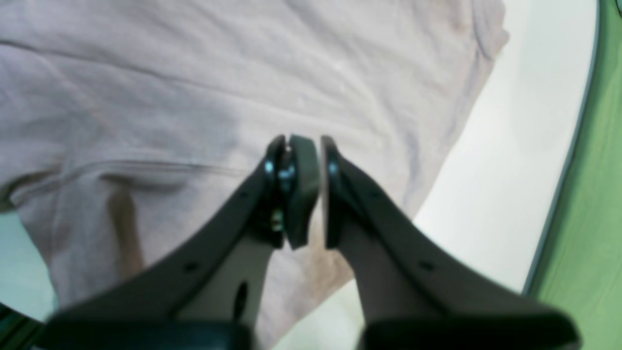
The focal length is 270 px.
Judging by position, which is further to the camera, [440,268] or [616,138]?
[616,138]

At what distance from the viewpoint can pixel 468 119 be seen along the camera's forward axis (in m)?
0.209

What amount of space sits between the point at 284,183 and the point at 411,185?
0.443ft

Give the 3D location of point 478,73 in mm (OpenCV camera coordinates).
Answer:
(132, -81, 210)

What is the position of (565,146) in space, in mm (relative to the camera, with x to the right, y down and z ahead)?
(231, -27, 240)

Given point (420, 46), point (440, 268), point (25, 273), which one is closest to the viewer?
point (440, 268)

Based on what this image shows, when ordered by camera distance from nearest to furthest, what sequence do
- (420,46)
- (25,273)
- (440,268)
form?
1. (440,268)
2. (25,273)
3. (420,46)

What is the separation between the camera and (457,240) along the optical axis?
0.698 feet

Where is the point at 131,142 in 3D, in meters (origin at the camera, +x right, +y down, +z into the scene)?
(-0.101, -0.018, 0.148)

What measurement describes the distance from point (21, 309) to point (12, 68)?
126 mm

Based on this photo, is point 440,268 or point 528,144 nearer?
point 440,268

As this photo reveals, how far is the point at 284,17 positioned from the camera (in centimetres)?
16.7

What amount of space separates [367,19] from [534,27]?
0.158 m

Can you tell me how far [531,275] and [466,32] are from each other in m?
0.217

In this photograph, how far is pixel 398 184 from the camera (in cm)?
19.6

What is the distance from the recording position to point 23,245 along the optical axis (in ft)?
0.451

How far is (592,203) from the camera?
0.253 m

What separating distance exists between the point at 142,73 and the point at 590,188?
38.2 cm

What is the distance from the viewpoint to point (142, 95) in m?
0.148

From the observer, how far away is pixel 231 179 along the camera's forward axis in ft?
0.537

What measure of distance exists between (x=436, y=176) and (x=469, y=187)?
0.110ft

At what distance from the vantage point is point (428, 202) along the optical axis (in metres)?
0.204

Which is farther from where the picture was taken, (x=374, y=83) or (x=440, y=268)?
(x=374, y=83)
